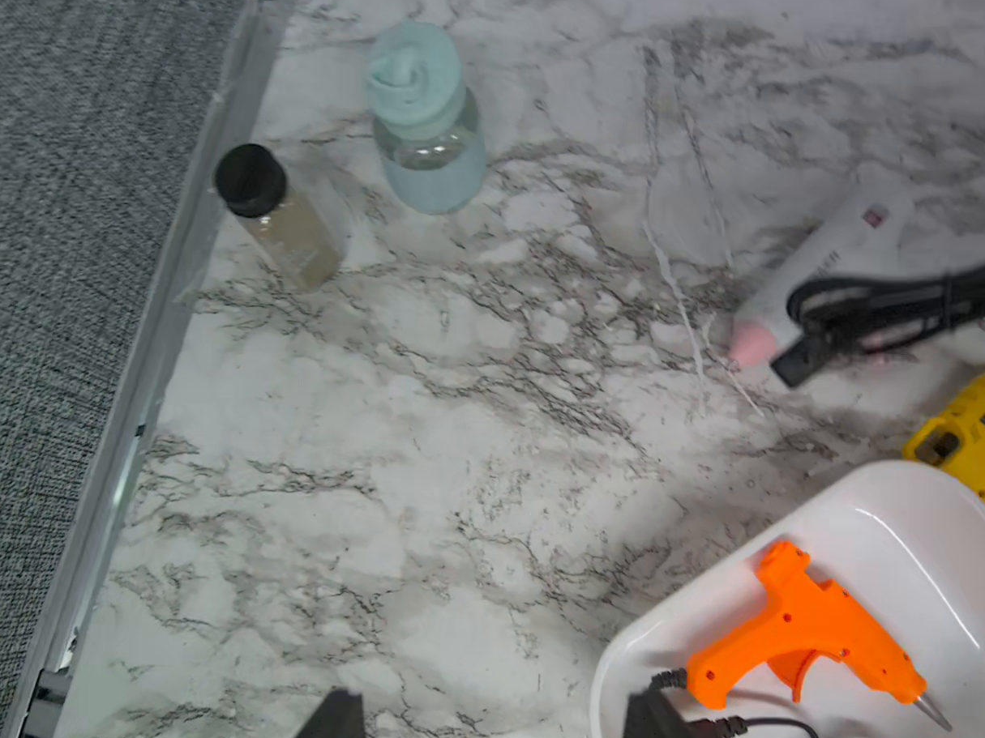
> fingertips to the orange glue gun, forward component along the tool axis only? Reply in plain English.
Looking down the gripper's axis, the fingertips are behind the orange glue gun by 166 mm.
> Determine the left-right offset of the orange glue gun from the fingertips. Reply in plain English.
The lateral move that lines the hand up with the orange glue gun is 189 mm right.
